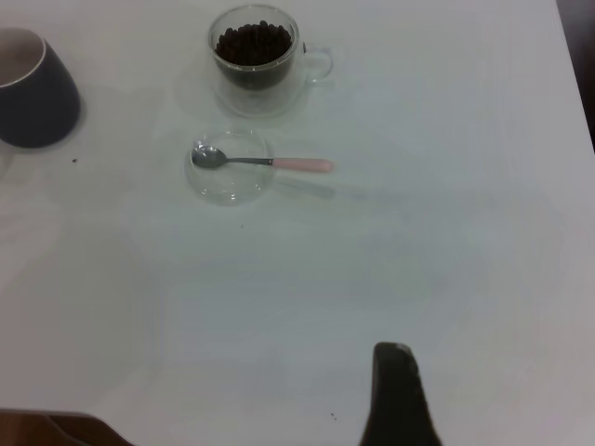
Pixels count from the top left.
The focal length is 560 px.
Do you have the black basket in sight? no
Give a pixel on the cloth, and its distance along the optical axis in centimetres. I'd need a view that shows the cloth, and this one doesn't.
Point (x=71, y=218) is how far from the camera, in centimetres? approx. 51 cm
